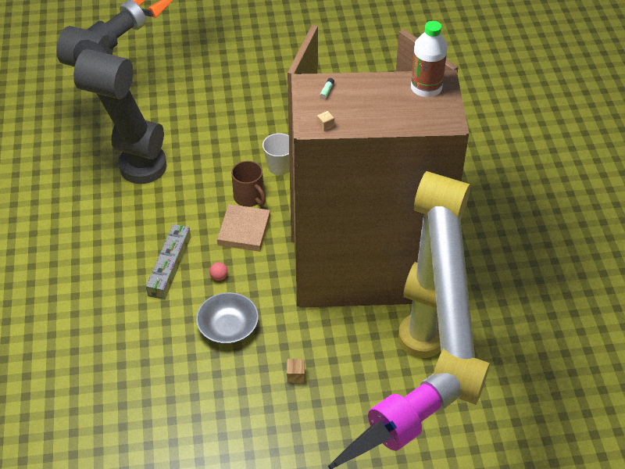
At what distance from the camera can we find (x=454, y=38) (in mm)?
2975

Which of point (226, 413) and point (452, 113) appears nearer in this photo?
point (452, 113)

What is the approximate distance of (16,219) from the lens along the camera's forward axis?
99.48 inches

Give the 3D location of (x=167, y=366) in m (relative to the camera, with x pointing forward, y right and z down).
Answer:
(2.252, -0.316, 0.289)

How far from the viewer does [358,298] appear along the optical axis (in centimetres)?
233.7

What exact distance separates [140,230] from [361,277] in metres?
0.581

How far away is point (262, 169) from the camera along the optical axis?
251.9 cm

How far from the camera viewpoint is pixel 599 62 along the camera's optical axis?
114.45 inches

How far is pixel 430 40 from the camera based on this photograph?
1936mm

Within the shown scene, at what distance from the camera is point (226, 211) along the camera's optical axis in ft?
8.245

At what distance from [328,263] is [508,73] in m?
0.965

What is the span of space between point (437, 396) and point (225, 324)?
0.676 m

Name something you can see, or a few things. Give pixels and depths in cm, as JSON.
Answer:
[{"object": "cube", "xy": [325, 120], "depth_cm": 194.5}, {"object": "box", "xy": [168, 262], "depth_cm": 239.1}]

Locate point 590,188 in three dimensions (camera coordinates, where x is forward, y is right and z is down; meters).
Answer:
(2.596, 0.699, -0.115)

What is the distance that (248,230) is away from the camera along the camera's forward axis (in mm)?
2474

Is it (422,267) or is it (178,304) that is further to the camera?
(178,304)

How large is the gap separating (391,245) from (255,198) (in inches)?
18.61

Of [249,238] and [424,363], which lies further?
[249,238]
